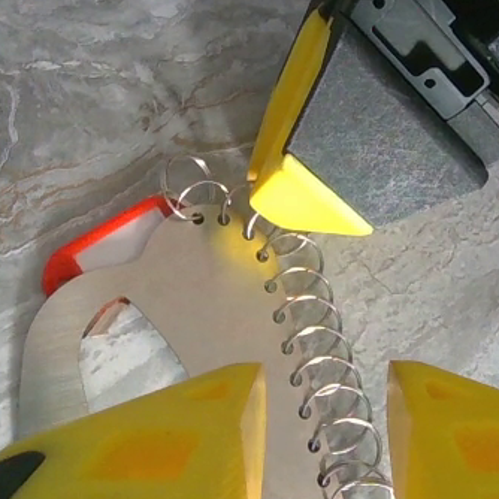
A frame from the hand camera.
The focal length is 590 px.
Prompt: If the robot grabbed at the view's centre and missed the red key @ (88, 251), which way should the next attempt move, right or left?
1) left 2) right
Response: 1

Prompt: Which way should the gripper move sideways to back away from the red key @ (88, 251), right or left, from the camera's view?
1) left 2) right
Response: 2

